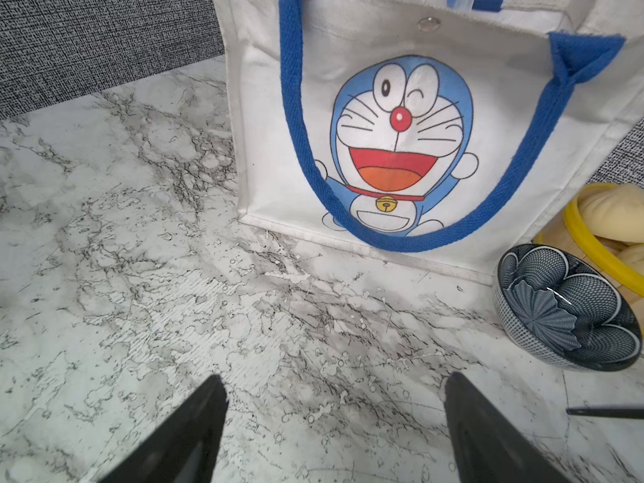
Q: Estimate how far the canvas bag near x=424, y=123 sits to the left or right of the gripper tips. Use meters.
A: right by 0.067
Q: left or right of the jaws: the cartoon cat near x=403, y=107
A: right
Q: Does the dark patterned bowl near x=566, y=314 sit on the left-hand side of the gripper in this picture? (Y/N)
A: N
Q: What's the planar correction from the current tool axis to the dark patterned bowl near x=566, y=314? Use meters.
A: right by 0.232, then down by 0.101
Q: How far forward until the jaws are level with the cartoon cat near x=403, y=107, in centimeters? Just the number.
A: 16.1
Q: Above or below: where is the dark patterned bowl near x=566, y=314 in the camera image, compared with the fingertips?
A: above
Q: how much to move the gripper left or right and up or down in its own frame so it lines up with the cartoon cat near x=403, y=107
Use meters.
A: right by 0.049, then up by 0.077
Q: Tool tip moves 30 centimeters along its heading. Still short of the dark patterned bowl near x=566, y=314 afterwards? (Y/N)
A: N
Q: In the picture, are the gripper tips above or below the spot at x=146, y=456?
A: above
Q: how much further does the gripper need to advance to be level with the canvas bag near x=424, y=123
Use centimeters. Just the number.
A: 16.2
